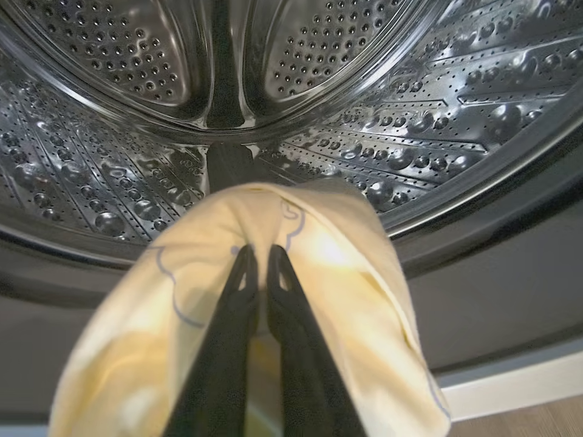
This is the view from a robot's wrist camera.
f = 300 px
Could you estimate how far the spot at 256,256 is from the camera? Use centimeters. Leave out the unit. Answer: 9.4
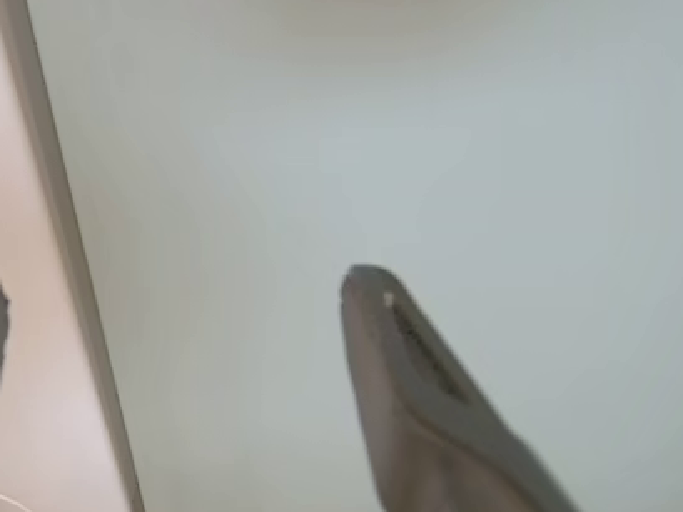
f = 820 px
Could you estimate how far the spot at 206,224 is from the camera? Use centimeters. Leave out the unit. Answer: 36.1
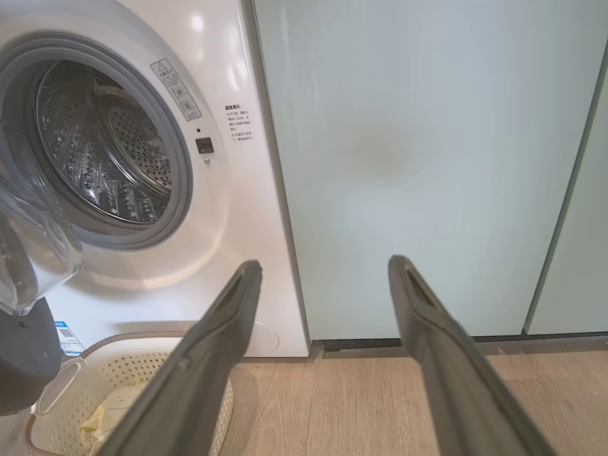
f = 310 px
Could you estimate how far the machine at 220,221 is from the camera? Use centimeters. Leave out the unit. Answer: 51.9
